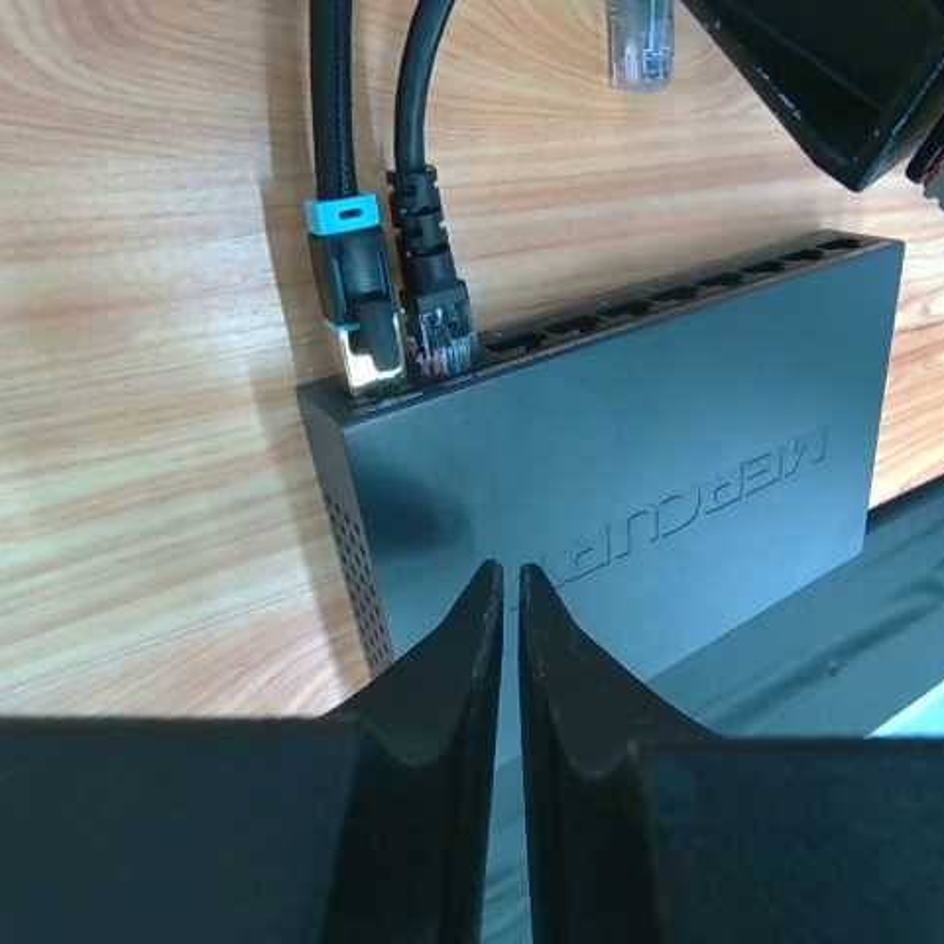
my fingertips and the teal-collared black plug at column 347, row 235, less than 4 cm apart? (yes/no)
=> No
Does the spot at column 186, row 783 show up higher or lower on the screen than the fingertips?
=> Lower
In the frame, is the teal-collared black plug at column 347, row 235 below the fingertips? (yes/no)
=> No
